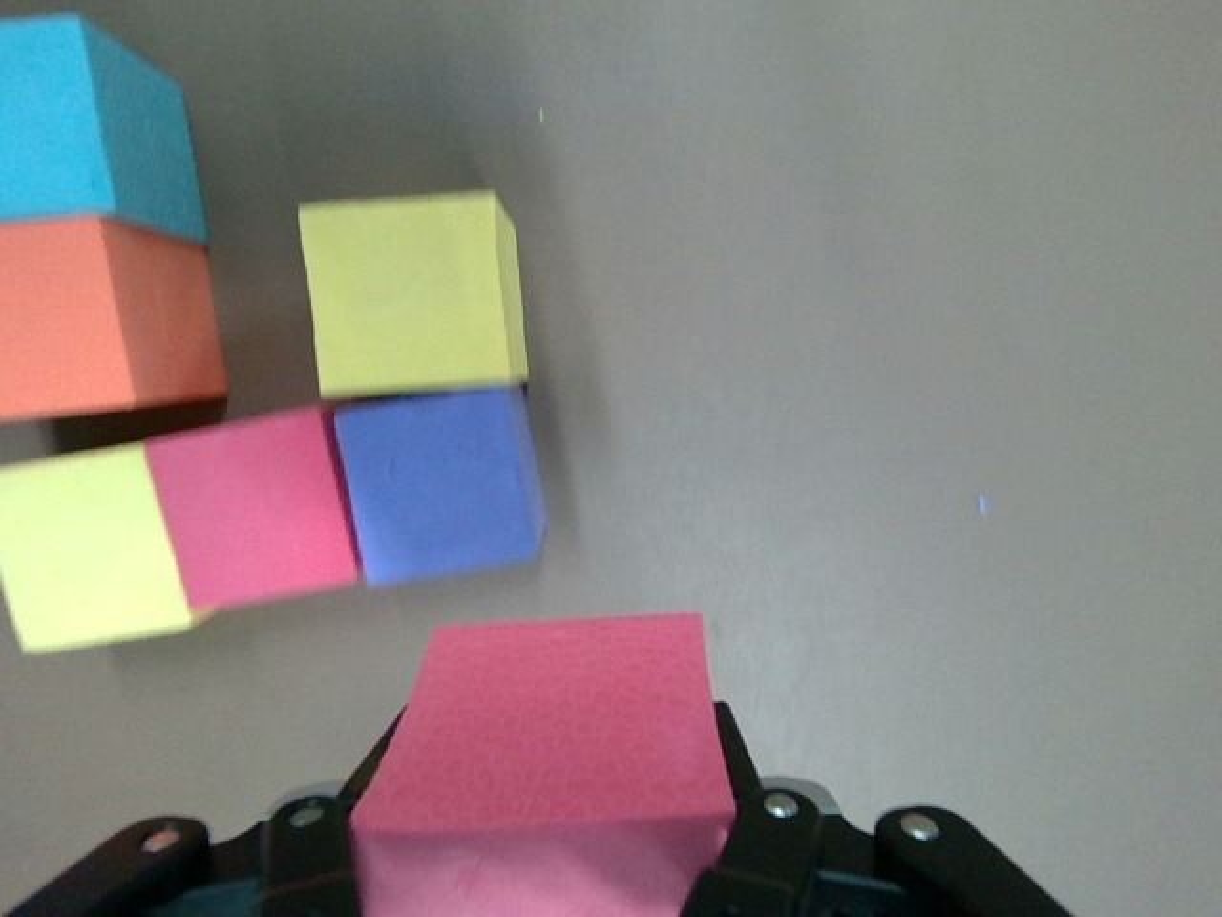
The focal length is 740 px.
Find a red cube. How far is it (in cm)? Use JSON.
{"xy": [545, 738], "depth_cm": 12.8}
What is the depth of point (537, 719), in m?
0.133
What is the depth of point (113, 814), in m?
0.316
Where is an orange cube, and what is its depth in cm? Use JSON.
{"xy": [107, 316], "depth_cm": 23.0}
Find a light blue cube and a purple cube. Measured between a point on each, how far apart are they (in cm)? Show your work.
Light blue cube: pixel (96, 125), depth ≈ 22.6 cm
Purple cube: pixel (440, 482), depth ≈ 24.7 cm
Difference across the image ≈ 15.0 cm
Depth difference = 24.7 - 22.6 = 2.1 cm
Total distance = sqrt(difference across the image^2 + depth difference^2) = sqrt(15.0^2 + 2.1^2) = 15.1 cm
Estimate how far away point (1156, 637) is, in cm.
32.6
